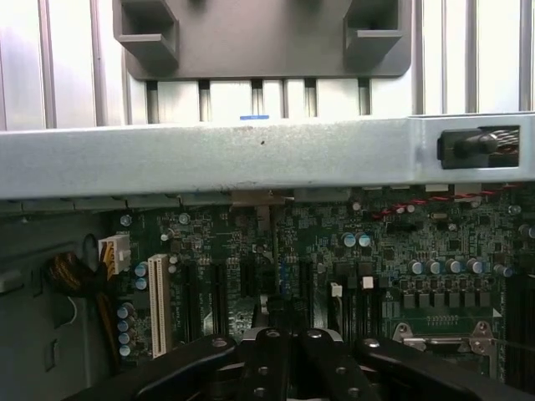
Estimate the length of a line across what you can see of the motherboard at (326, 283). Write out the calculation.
Real size ≈ 27.7 cm
Endpoints: (114, 283), (510, 283)
Apparent size = 510 − 114 = 396 px
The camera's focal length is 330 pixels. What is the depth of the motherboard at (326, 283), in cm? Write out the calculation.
Depth = focal length × real size / apparent size = 330 × 27.7 / 396 = 23.1 cm
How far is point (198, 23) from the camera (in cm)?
23.8
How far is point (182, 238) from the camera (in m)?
0.231
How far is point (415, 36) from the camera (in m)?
0.242
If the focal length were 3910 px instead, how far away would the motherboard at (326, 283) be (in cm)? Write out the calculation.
Depth = focal length × real size / apparent size = 3910 × 27.7 / 396 = 273.5 cm
